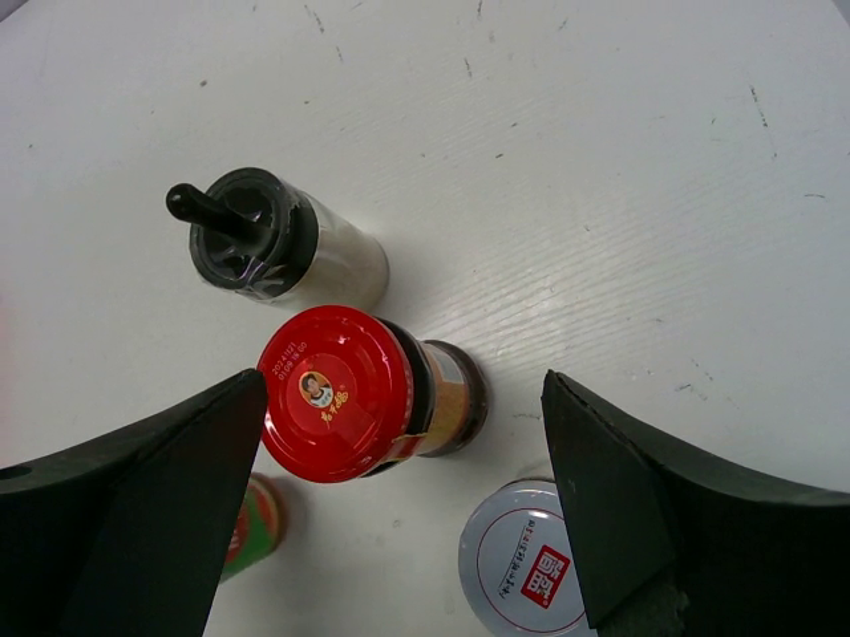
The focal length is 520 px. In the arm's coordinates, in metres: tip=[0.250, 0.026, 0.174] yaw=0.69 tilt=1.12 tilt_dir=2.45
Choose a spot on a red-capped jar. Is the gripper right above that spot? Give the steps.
Red-capped jar: at (364, 397)
Where the gripper would land: (517, 406)
Gap right in the image ~ -0.028 m
Gap up in the image ~ -0.002 m
Image right, in the arm's axes = (cos(yaw), sin(yaw)) = (cos(0.69), sin(0.69)) = (0.771, 0.637)
Image up, in the arm's axes = (-sin(yaw), cos(yaw)) = (-0.637, 0.771)
Move = gap right * image right + gap up * image up = -0.028 * (0.771, 0.637) + (-0.002) * (-0.637, 0.771) = (-0.020, -0.019) m
Goal = tip + move = (0.250, 0.026) + (-0.020, -0.019) = (0.230, 0.007) m
Length of the move = sqrt((-0.020)**2 + (-0.019)**2) = 0.028 m
Lined up (within 0.02 m)? 0.028 >= 0.02, so no
